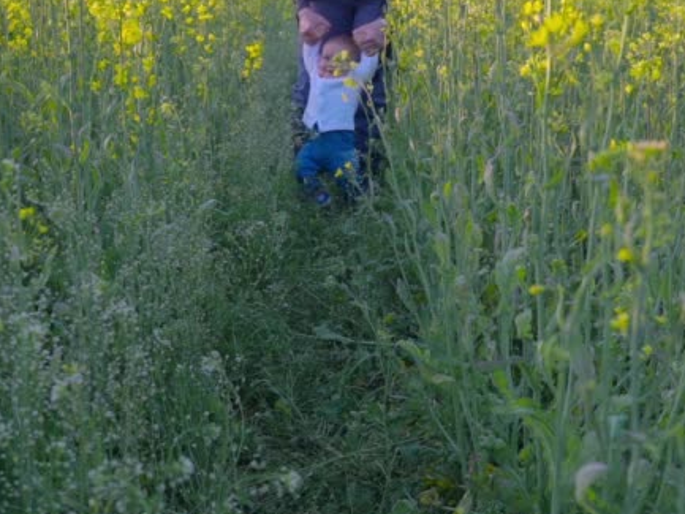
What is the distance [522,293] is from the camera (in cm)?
286

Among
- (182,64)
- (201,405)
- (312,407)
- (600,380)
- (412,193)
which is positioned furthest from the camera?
(182,64)

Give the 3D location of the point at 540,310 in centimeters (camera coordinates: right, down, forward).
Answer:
(41, 11, 243)

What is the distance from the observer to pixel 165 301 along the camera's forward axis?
286cm

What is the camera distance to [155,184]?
3.62m

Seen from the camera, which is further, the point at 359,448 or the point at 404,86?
the point at 404,86

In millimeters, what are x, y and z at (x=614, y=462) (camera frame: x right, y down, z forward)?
(443, 335, 1906)

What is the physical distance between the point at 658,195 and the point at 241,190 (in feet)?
10.3

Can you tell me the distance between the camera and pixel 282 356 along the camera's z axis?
359 cm

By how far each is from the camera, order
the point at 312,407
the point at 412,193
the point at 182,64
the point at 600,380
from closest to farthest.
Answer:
1. the point at 600,380
2. the point at 312,407
3. the point at 412,193
4. the point at 182,64

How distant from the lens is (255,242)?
403 centimetres

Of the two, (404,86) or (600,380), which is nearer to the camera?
(600,380)

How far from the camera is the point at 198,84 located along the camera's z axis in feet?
14.6

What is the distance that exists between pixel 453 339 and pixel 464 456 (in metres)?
0.32

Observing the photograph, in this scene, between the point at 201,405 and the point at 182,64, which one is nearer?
the point at 201,405

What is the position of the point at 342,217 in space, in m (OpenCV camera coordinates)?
(0.00, -0.17, 4.93)

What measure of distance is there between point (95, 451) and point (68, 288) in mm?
633

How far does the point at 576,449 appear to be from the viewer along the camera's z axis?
1.98m

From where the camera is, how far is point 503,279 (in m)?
2.34

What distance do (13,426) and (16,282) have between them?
27 centimetres

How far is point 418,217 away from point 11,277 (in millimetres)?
2087

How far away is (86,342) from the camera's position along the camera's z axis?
236cm

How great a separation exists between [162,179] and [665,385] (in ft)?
5.78
